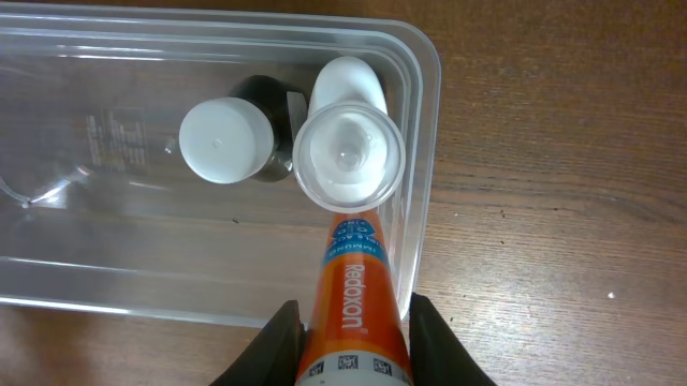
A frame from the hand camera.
Prompt: Point x=140, y=279 vs point x=357, y=129: how much deeper into the scene is the first? A rough figure will do. Don't use digits.
Response: Seven inches

Prompt: Can you tell how far point x=528, y=211 is from the camera? A rough figure will do. Don't use digits.
Response: Nine inches

Prompt: Estimate depth: point x=546, y=350. A rough figure will do. Don't use digits.
Response: Eleven inches

Prompt: What's the camera depth reading for point x=421, y=204? A rough figure will do. Don't use digits.
Response: Ten inches

Prompt: What's the camera's distance to point x=451, y=70? A rough figure will do. Don't use digits.
Response: Nine inches

Prompt: distance camera point x=584, y=330
A rough figure will do. Don't use digits.
Response: Ten inches

Prompt: In the actual world, point x=451, y=70 is how far from point x=357, y=129? A rough figure will do. Don't use digits.
Response: Five inches

